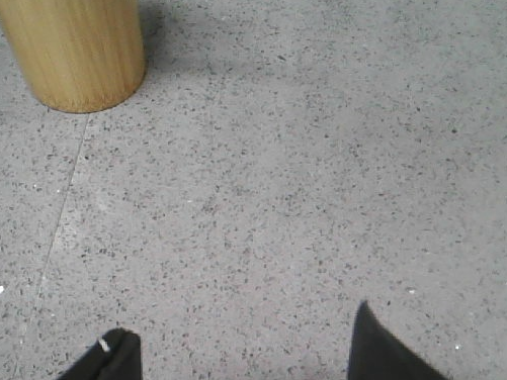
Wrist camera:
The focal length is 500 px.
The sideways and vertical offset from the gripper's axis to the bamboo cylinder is 9.2 centimeters to the left and 6.7 centimeters up.
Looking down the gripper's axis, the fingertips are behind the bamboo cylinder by 19.7 centimeters.
